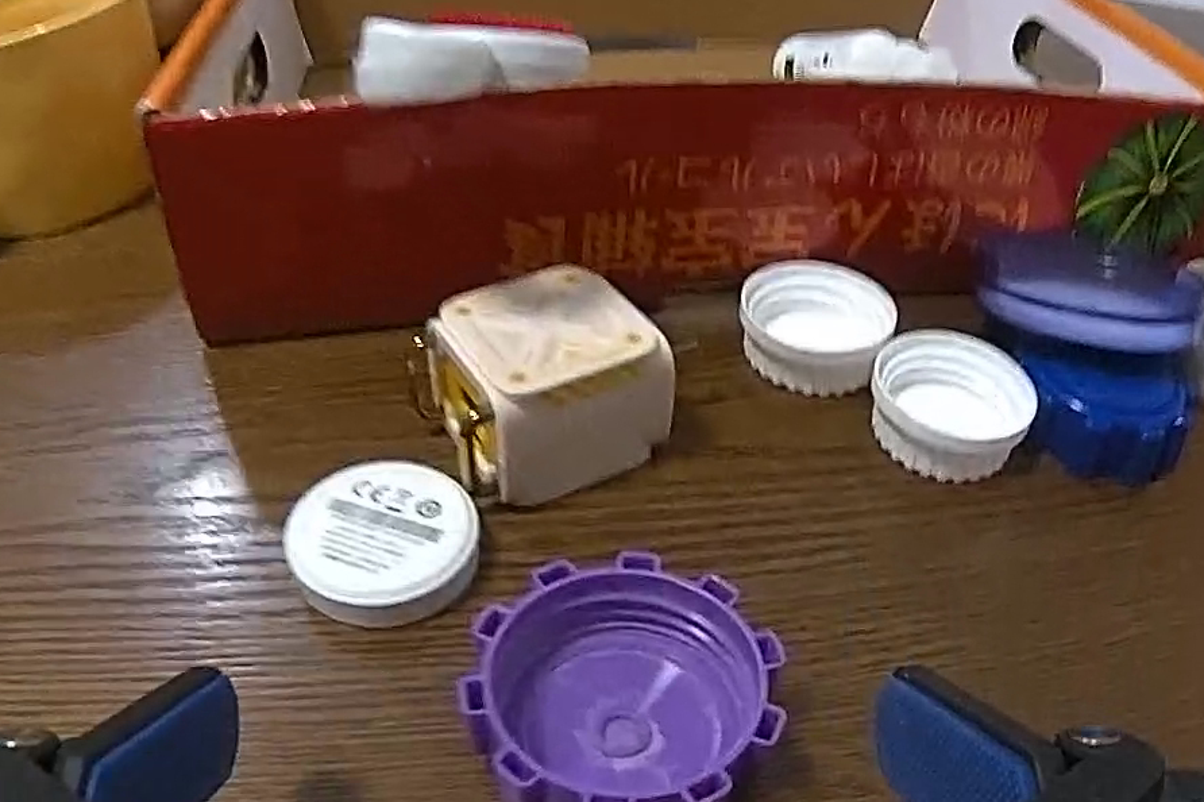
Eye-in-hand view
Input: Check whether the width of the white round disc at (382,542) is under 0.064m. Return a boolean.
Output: true
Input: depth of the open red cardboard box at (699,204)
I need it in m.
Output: approximately 0.258m
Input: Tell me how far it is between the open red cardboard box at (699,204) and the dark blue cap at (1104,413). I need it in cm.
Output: approximately 11.7cm
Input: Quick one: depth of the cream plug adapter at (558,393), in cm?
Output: approximately 20.7cm
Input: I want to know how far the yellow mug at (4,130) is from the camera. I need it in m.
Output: approximately 0.301m
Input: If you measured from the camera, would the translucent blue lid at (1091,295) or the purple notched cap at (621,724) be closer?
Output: the purple notched cap
